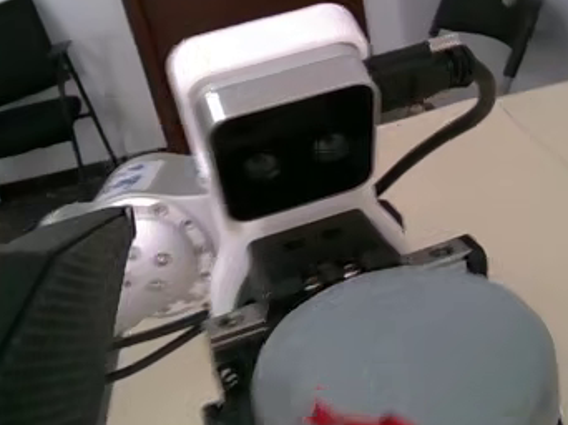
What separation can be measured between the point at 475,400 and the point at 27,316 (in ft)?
0.198

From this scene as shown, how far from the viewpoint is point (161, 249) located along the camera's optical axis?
9.96 inches

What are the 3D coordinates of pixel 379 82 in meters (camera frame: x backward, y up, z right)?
(-0.169, 0.034, 0.025)

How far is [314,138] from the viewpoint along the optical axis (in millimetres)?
164

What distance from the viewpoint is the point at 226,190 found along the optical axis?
16.9 cm

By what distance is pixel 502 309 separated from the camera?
0.105 m

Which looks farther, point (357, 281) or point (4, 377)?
point (357, 281)

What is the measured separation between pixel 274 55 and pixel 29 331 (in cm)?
10.5

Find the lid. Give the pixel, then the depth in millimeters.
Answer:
[407,395], 94 millimeters

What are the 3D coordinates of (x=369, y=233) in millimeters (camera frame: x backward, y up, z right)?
(-183, -6, 24)

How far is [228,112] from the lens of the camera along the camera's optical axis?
0.151m

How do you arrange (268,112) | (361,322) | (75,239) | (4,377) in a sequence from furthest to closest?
(268,112) > (361,322) > (75,239) > (4,377)

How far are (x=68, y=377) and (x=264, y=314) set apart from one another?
0.093m

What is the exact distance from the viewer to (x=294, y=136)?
0.529 feet

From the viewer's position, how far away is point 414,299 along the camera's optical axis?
111mm

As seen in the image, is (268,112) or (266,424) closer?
(266,424)

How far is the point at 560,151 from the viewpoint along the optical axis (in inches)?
22.61

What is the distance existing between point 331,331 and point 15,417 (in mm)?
55
